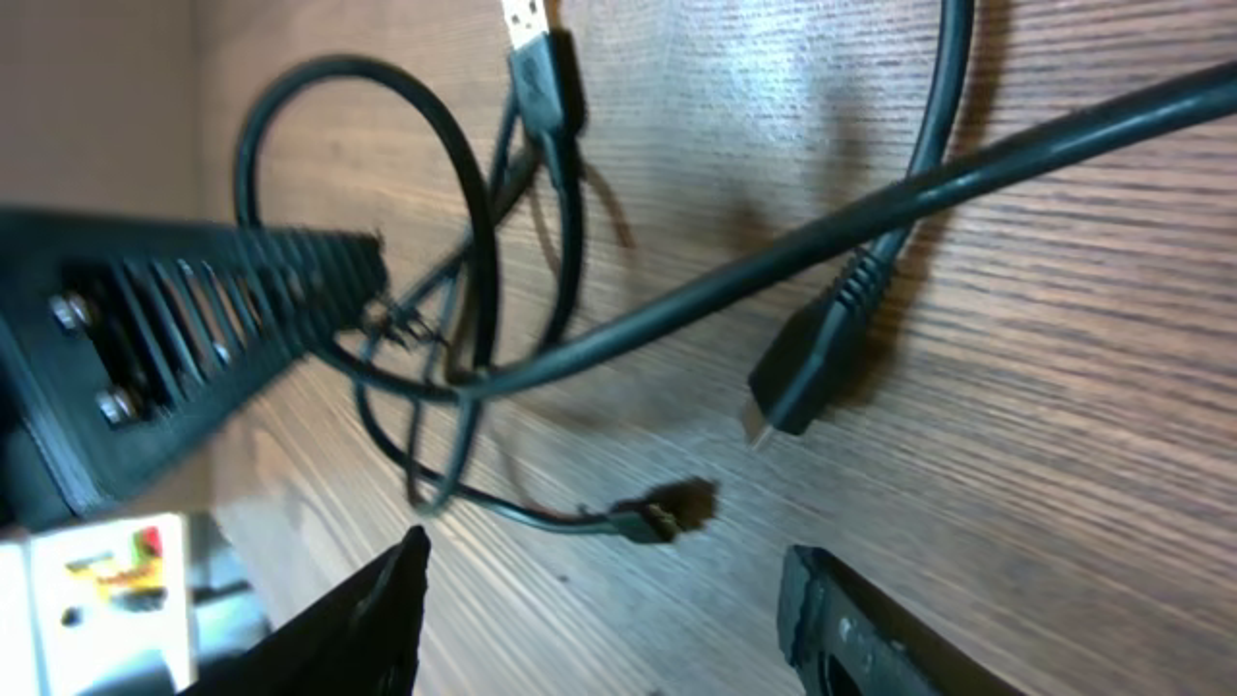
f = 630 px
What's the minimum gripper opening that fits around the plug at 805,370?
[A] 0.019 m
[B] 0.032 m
[A] 0.019 m

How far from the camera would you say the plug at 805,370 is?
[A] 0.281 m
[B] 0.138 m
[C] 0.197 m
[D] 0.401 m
[B] 0.138 m

